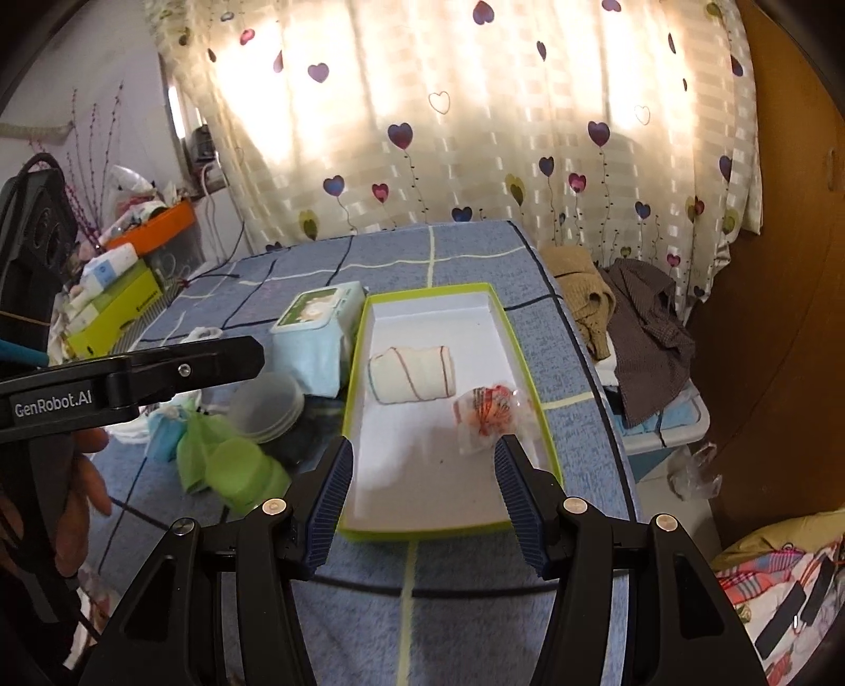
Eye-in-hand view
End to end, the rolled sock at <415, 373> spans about 72 mm.
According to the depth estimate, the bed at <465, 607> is 163 mm from the camera.
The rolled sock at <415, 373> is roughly 48 mm across.
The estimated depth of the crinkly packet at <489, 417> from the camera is 242 mm.
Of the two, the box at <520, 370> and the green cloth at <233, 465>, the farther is the box.
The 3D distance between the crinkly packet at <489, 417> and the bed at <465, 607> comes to 142 mm.
